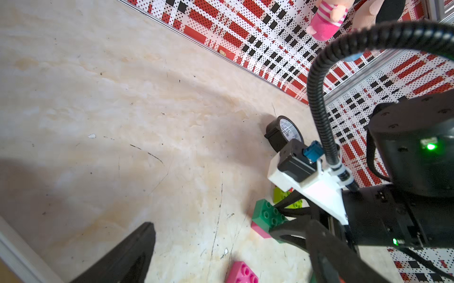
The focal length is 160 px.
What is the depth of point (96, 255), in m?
0.150
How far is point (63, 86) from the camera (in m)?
0.202
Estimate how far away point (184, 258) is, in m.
0.190
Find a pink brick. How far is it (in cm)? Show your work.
Location: (254, 226)
Edges: (251, 224), (268, 238)
Span in the image = √((268 - 251)² + (238 - 224)²) = 22 px
True span ≈ 3.5 cm
Distance from the camera = focal length × true span / span in the image = 160 × 3.5 / 22 = 25.5 cm
